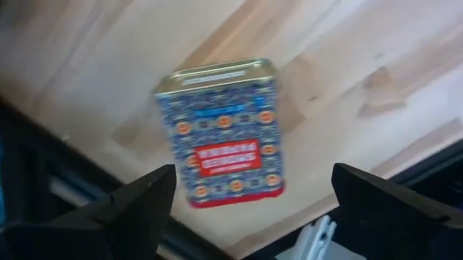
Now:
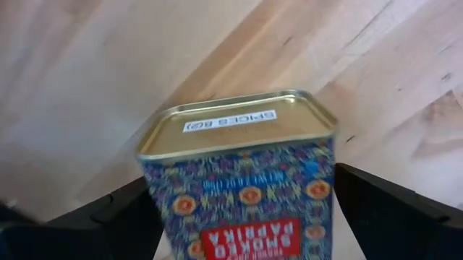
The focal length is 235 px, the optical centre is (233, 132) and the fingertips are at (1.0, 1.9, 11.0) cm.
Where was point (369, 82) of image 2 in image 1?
[324, 57]
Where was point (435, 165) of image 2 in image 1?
[374, 122]
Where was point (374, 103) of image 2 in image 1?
[328, 73]
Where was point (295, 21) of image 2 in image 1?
[273, 11]
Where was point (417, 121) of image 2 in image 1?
[360, 88]
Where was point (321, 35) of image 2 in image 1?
[291, 21]
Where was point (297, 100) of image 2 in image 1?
[261, 65]
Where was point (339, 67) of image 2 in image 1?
[303, 45]
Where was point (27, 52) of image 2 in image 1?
[88, 26]
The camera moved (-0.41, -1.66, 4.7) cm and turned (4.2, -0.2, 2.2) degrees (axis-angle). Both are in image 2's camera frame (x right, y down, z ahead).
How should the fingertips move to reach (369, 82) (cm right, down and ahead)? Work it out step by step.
Match in image 1: (324, 57)
Lens distortion: small
Without the rotation = (324, 57) rotated by (-4.2, 0.2, -2.2) degrees = (320, 72)
Parallax in x = 320 - 369 = -49 px
Pixels from centre = 320 - 233 = 87 px
Depth = (focal length · move right - pixels from centre · move ahead) / parallax = (235 · (-0.41) - 87 · 4.7) / (-49) = (-96.35 - 408.9) / (-49) = -505.25 / (-49) = 10.3 cm
Right of the camera = (x - centre x) · depth / focal length = (369 - 233) · 10.3 / 235 = 6.0 cm
Down from the camera = (y - centre y) · depth / focal length = (82 - 132) · 10.3 / 235 = -2.2 cm
From the fingertips = (right, down, depth) - fingertips = (6.0, -2.2, 10.3) - (1.0, 1.9, 11.0) = (5.0, -4.1, -0.7) cm
Between the fingers? no
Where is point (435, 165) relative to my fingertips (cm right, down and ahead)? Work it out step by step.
Match in image 1: (374, 122)
Lens distortion: small
Without the rotation = (374, 122) rotated by (-4.2, 0.2, -2.2) degrees = (375, 134)
Parallax in x = 375 - 435 = -60 px
Pixels from centre = 375 - 233 = 142 px
Depth = (focal length · move right - pixels from centre · move ahead) / parallax = (235 · (-0.41) - 142 · 4.7) / (-60) = (-96.35 - 667.4) / (-60) = -763.75 / (-60) = 12.7 cm
Right of the camera = (x - centre x) · depth / focal length = (435 - 233) · 12.7 / 235 = 10.9 cm
Down from the camera = (y - centre y) · depth / focal length = (165 - 132) · 12.7 / 235 = 1.8 cm
From the fingertips = (right, down, depth) - fingertips = (10.9, 1.8, 12.7) - (1.0, 1.9, 11.0) = (9.9, -0.1, 1.7) cm
Between the fingers? no
